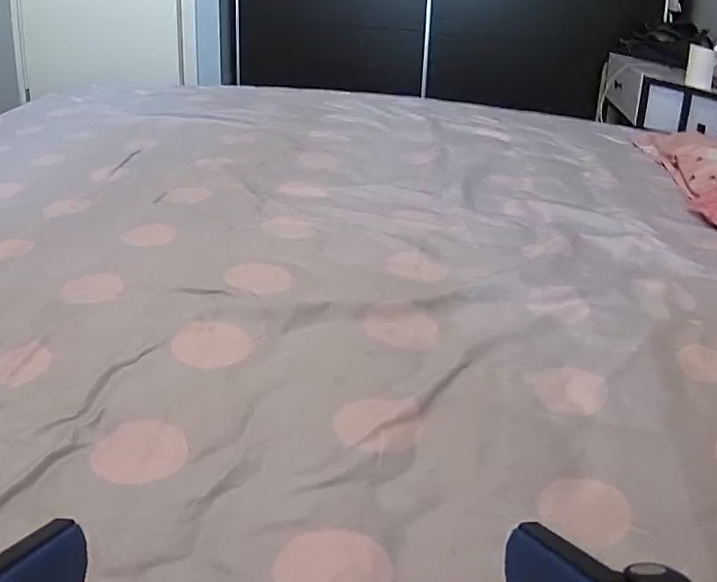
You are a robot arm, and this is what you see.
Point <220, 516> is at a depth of 410 millimetres.
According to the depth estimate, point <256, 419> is 502 millimetres from the camera.
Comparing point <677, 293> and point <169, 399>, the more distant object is point <677, 293>.
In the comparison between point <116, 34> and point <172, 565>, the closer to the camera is point <172, 565>.
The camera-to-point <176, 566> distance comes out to 371 millimetres.
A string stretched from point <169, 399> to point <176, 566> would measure 171 millimetres.
